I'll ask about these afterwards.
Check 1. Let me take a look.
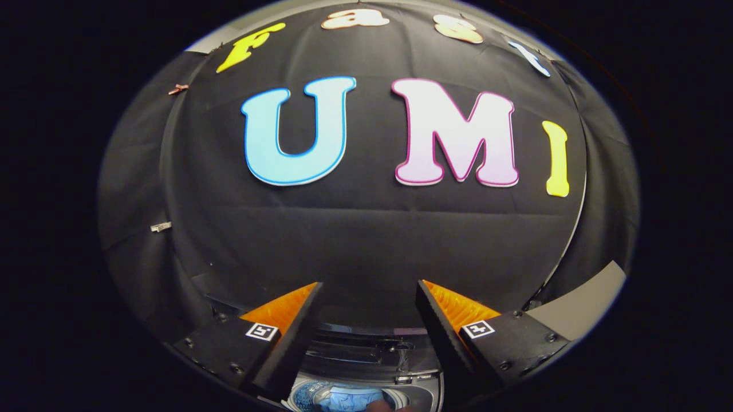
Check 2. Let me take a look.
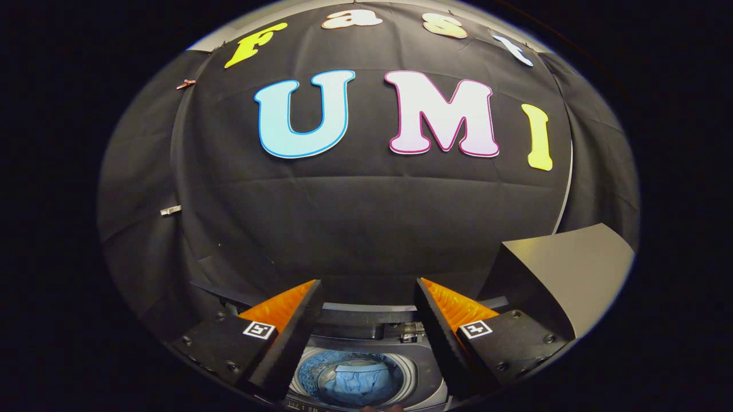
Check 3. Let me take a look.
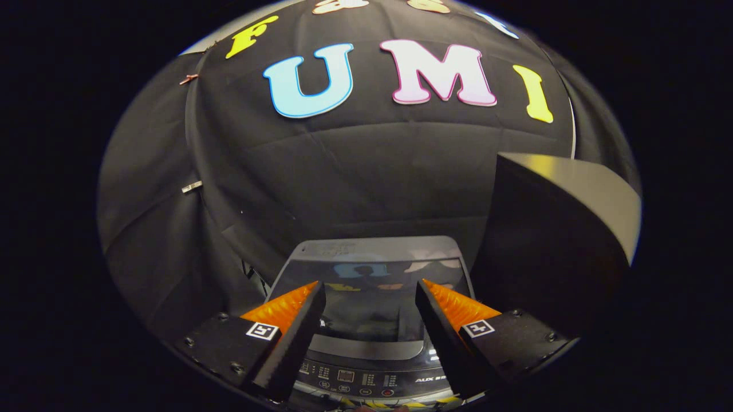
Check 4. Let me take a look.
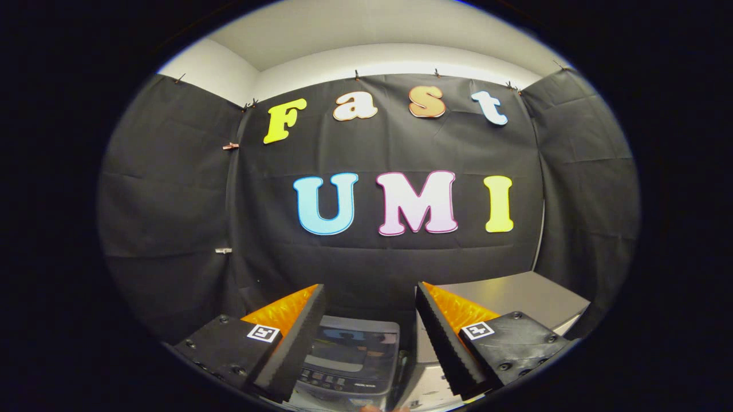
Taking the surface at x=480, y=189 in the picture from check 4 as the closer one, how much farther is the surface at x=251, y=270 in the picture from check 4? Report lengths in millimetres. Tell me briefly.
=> 137 mm, approximately.
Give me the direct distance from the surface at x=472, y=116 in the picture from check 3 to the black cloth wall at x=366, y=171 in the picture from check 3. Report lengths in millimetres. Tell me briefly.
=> About 326 mm.
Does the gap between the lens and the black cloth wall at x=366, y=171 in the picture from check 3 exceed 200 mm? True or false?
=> true
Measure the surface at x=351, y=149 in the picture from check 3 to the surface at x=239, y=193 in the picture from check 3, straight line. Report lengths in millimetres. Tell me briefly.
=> Roughly 435 mm in a straight line.
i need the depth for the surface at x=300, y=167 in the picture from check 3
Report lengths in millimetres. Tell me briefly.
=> I'd say 476 mm.
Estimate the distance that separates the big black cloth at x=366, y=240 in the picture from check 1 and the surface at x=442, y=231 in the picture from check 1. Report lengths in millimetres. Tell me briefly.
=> The distance is about 196 mm.
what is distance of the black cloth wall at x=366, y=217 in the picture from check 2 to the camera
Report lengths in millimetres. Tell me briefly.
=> That's 456 mm.
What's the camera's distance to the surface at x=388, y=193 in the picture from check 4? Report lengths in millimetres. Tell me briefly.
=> About 689 mm from the camera.
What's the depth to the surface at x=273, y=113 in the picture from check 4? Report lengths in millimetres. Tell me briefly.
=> I'd estimate 813 mm.
